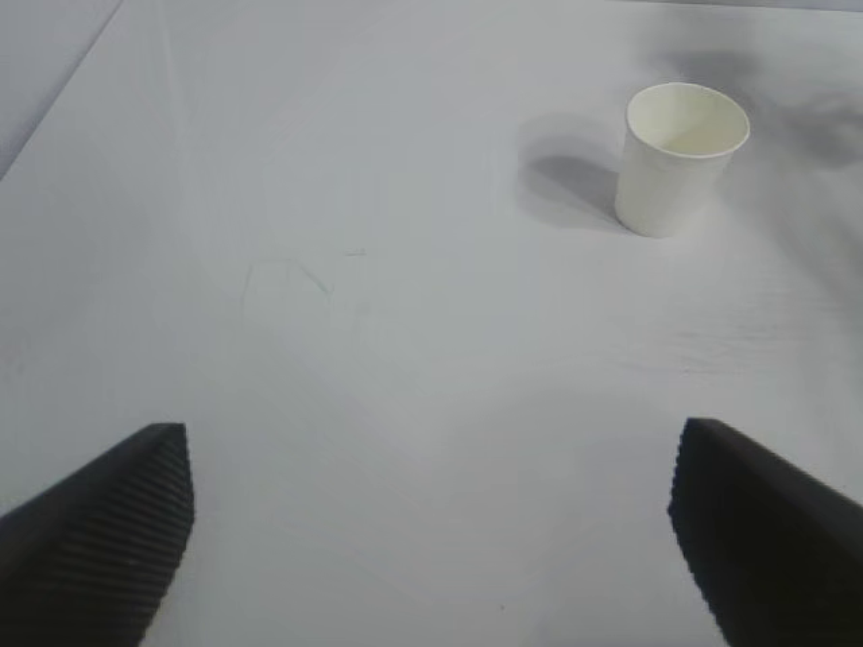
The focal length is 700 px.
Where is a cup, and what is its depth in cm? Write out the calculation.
Pixel: (680, 155)
Endpoints: (625, 125), (712, 187)
Apparent size = √((712 - 625)² + (187 - 125)²) = 107 px
Physical size ≈ 6.9 cm
Depth = focal length · physical size / apparent size = 700 · 6.9 / 107 = 45.1 cm
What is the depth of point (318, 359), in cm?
42.9
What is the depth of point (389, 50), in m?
0.630
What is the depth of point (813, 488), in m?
0.095
